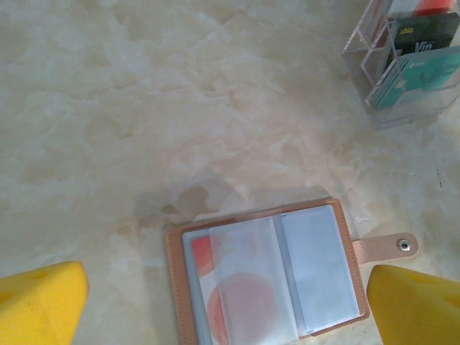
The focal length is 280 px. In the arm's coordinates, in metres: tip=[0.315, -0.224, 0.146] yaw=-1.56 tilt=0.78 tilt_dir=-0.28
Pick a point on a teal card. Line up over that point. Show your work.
Teal card: pixel (417, 79)
Spot straight below the gripper: (180, 266)
Gap right in the picture ~ 0.219 m
Gap up in the picture ~ 0.177 m
Picture right, in the arm's axes = (cos(yaw), sin(yaw)) = (cos(-1.56), sin(-1.56)) = (0.011, -1.000)
Picture up, in the arm's axes = (-sin(yaw), cos(yaw)) = (1.000, 0.011)
Move = gap right * picture right + gap up * picture up = 0.219 * (0.011, -1.000) + 0.177 * (1.000, 0.011) = (0.179, -0.217) m
Target = tip + move = (0.315, -0.224) + (0.179, -0.217) = (0.494, -0.441) m
Length of the move = sqrt(0.179**2 + (-0.217)**2) = 0.281 m
Lined up before moving (within 0.02 m)? 0.281 >= 0.02, so no
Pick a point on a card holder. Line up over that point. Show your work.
Card holder: pixel (176, 288)
Spot straight below the gripper: (180, 266)
Gap right in the picture ~ -0.001 m
Gap up in the picture ~ -0.016 m
Picture right, in the arm's axes = (cos(yaw), sin(yaw)) = (cos(-1.56), sin(-1.56)) = (0.011, -1.000)
Picture up, in the arm's axes = (-sin(yaw), cos(yaw)) = (1.000, 0.011)
Move = gap right * picture right + gap up * picture up = -0.001 * (0.011, -1.000) + (-0.016) * (1.000, 0.011) = (-0.016, 0.001) m
Target = tip + move = (0.315, -0.224) + (-0.016, 0.001) = (0.299, -0.223) m
Length of the move = sqrt((-0.016)**2 + 0.001**2) = 0.016 m
Lined up before moving (within 0.02 m)? 0.016 < 0.02, so yes
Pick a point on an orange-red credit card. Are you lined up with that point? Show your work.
Orange-red credit card: pixel (241, 305)
Spot straight below the gripper: (180, 266)
Gap right in the picture ~ 0.047 m
Gap up in the picture ~ -0.028 m
Picture right, in the arm's axes = (cos(yaw), sin(yaw)) = (cos(-1.56), sin(-1.56)) = (0.011, -1.000)
Picture up, in the arm's axes = (-sin(yaw), cos(yaw)) = (1.000, 0.011)
Move = gap right * picture right + gap up * picture up = 0.047 * (0.011, -1.000) + (-0.028) * (1.000, 0.011) = (-0.027, -0.047) m
Target = tip + move = (0.315, -0.224) + (-0.027, -0.047) = (0.288, -0.271) m
Length of the move = sqrt((-0.027)**2 + (-0.047)**2) = 0.054 m
Lined up (within 0.02 m)? 0.054 >= 0.02, so no
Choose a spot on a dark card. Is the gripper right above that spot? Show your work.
Dark card: pixel (423, 36)
Spot straight below the gripper: (180, 266)
Gap right in the picture ~ 0.216 m
Gap up in the picture ~ 0.213 m
Picture right, in the arm's axes = (cos(yaw), sin(yaw)) = (cos(-1.56), sin(-1.56)) = (0.011, -1.000)
Picture up, in the arm's axes = (-sin(yaw), cos(yaw)) = (1.000, 0.011)
Move = gap right * picture right + gap up * picture up = 0.216 * (0.011, -1.000) + 0.213 * (1.000, 0.011) = (0.215, -0.214) m
Target = tip + move = (0.315, -0.224) + (0.215, -0.214) = (0.530, -0.438) m
Length of the move = sqrt(0.215**2 + (-0.214)**2) = 0.303 m
Lined up (within 0.02 m)? 0.303 >= 0.02, so no
